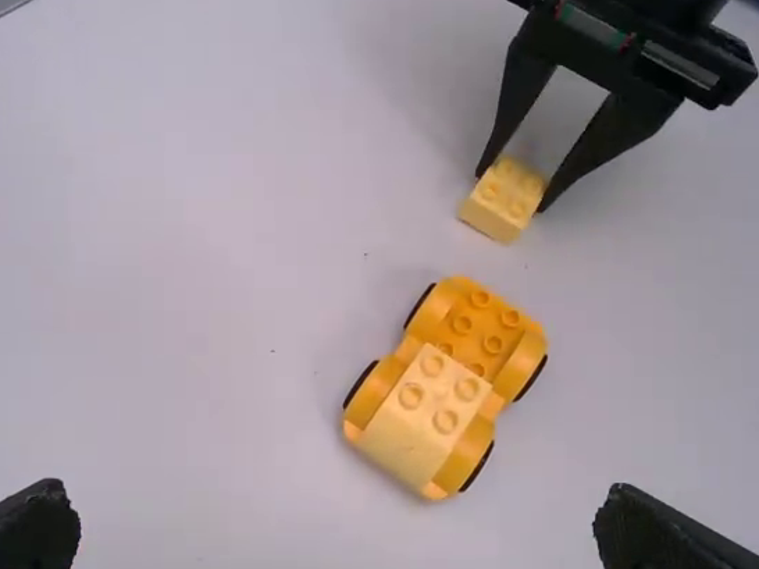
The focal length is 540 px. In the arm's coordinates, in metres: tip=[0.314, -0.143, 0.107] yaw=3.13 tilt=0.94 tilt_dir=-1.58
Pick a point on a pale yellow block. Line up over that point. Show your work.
Pale yellow block: pixel (420, 411)
Where the gripper would land: (337, 563)
Gap right in the picture ≈ 0.032 m
Gap up in the picture ≈ 0.051 m
Picture right, in the arm's axes = (cos(yaw), sin(yaw)) = (cos(3.13), sin(3.13)) = (-1.000, 0.012)
Picture up, in the arm's axes = (-sin(yaw), cos(yaw)) = (-0.012, -1.000)
Move = gap right × picture right + gap up × picture up = 0.032 × (-1.000, 0.012) + 0.051 × (-0.012, -1.000) = (-0.033, -0.051) m
Target = tip + move = (0.314, -0.143) + (-0.033, -0.051) = (0.281, -0.194) m
Distance to move = √((-0.033)² + (-0.051)²) = 0.061 m
Lined up before moving (within 0.02 m)? 0.061 ≥ 0.02, so no
